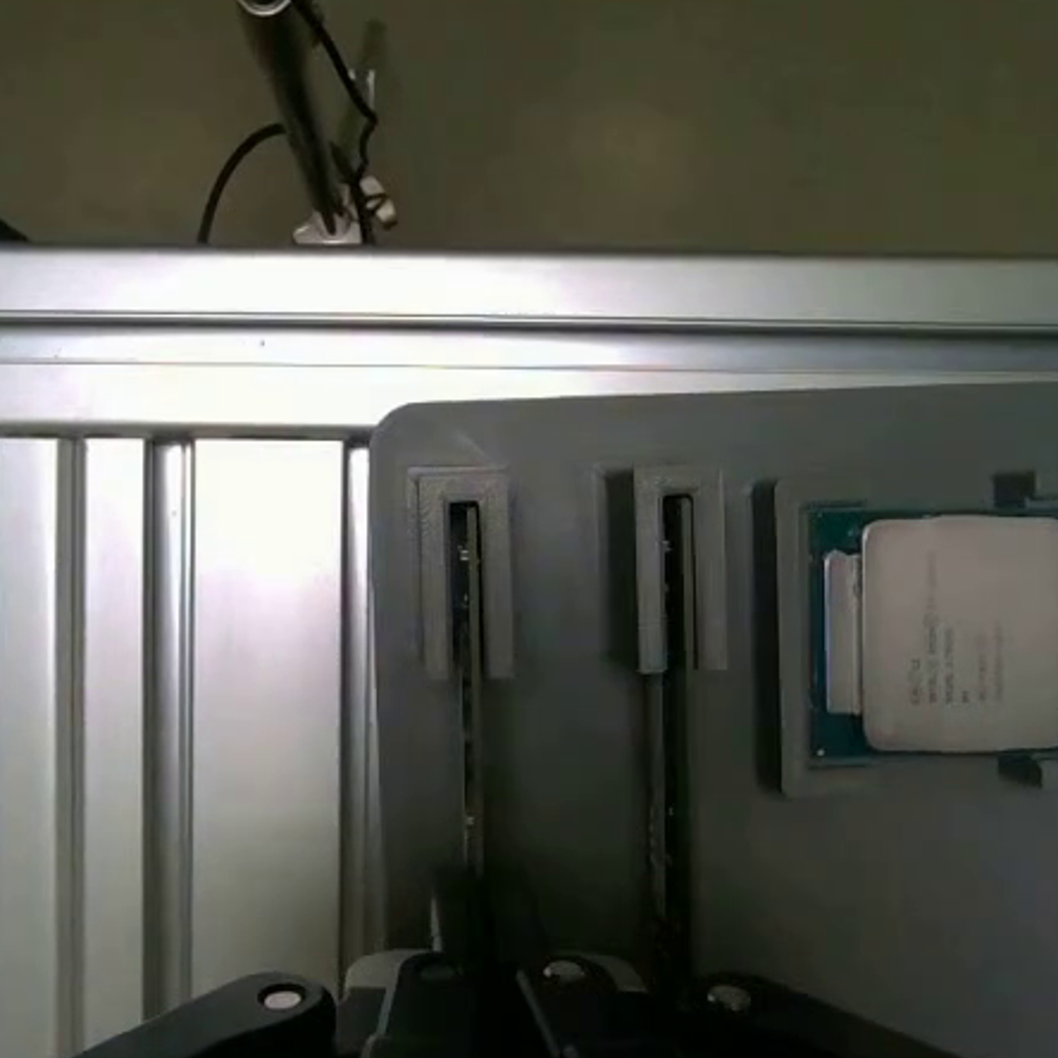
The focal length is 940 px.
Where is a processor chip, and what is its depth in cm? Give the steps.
Pixel: (966, 654)
Edges: (968, 515), (968, 751)
Apparent size = 751 - 515 = 236 px
True size: about 4.2 cm
Depth = focal length * true size / apparent size = 940 * 4.2 / 236 = 16.7 cm
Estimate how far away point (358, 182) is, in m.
0.635
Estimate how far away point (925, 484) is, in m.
0.173
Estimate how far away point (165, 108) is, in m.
1.043
